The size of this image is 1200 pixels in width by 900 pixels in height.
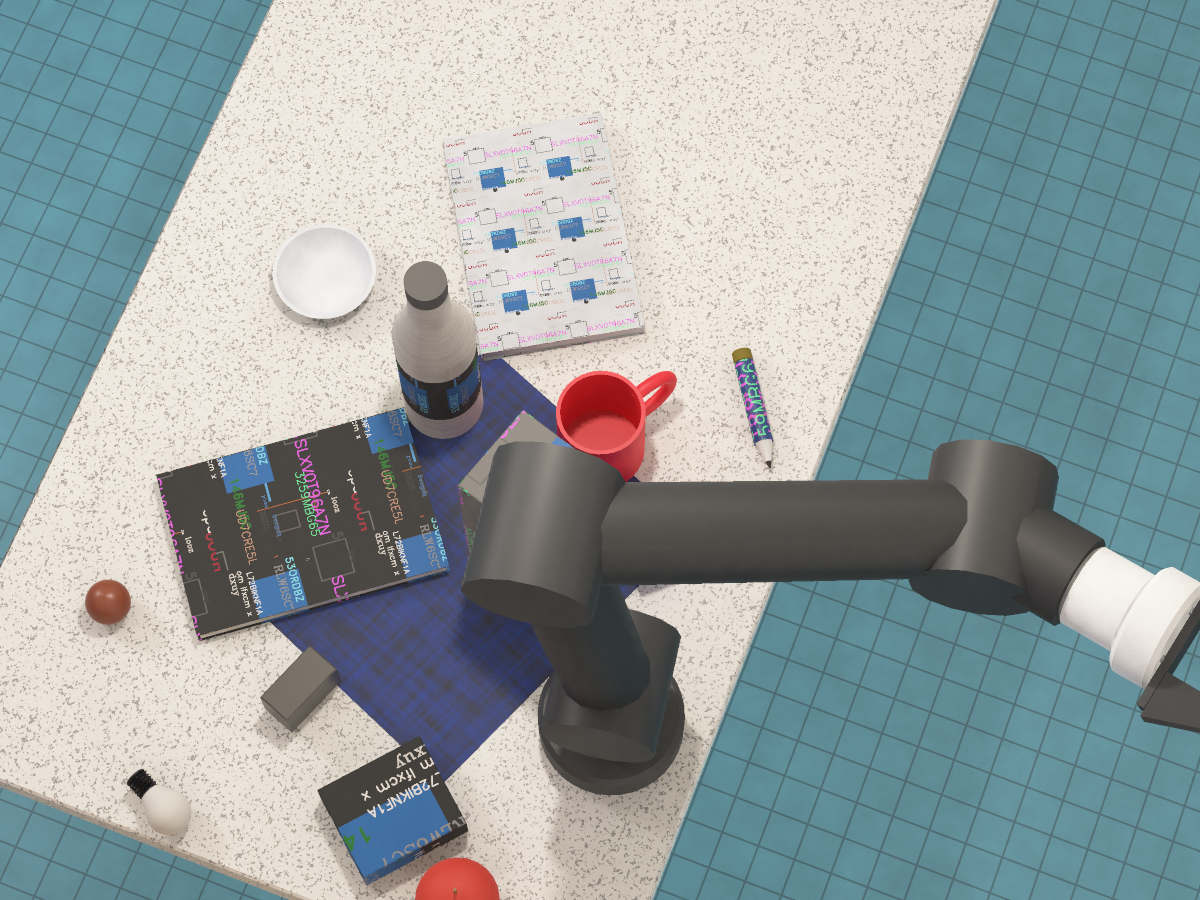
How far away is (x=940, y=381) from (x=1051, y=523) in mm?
1222

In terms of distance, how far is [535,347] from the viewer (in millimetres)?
2212

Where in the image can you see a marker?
(753, 402)

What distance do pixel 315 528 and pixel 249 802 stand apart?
0.210 metres

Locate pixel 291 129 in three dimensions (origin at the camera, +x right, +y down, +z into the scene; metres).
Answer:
(-0.244, -0.254, 2.283)

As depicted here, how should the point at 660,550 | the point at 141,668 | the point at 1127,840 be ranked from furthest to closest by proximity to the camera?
the point at 1127,840, the point at 141,668, the point at 660,550

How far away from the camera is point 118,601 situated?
2118 mm

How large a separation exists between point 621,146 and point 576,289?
5.31 inches

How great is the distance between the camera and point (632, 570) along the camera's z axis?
172.5 cm

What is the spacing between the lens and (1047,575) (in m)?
1.780

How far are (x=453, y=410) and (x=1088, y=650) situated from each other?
1.001 meters

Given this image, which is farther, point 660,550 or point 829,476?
point 829,476

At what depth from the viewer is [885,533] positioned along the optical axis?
177.2 cm

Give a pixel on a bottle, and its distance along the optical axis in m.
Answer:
(436, 356), 2.050 m

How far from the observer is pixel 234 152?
2276 mm

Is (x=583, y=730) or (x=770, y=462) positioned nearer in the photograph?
(x=583, y=730)

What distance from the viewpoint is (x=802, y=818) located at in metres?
2.849

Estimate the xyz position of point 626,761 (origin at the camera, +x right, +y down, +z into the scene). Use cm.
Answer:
(1.9, 21.8, 202.1)

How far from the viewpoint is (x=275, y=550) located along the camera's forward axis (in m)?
2.147
